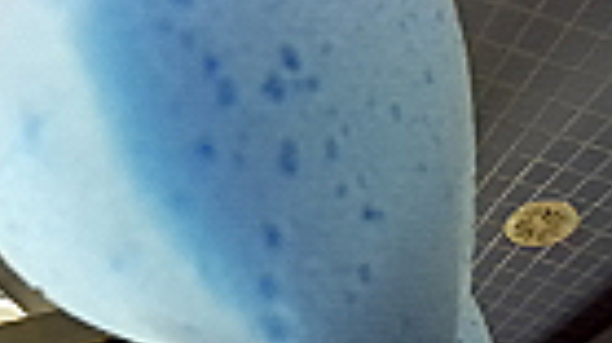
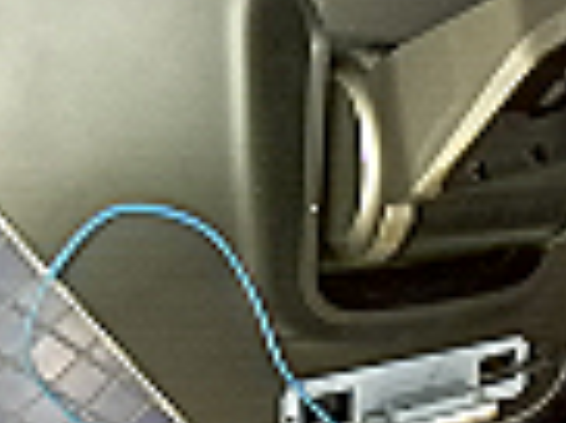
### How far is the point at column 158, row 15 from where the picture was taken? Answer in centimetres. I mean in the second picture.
32.1 centimetres

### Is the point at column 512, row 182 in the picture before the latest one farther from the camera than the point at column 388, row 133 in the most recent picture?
yes

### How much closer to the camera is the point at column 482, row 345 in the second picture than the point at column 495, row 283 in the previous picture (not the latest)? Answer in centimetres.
51.7 centimetres

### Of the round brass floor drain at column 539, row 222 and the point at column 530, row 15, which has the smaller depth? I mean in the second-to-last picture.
the point at column 530, row 15

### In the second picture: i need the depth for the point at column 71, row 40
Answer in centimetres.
31.0 centimetres

